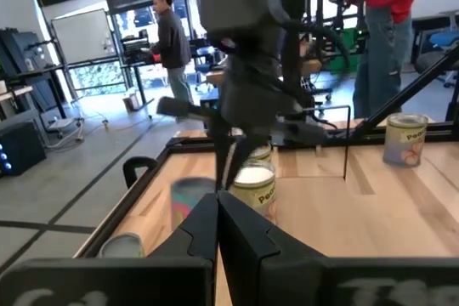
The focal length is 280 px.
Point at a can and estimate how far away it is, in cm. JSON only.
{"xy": [406, 126], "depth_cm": 54.1}
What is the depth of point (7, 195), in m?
2.538
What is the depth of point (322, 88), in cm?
331.8
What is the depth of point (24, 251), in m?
1.775
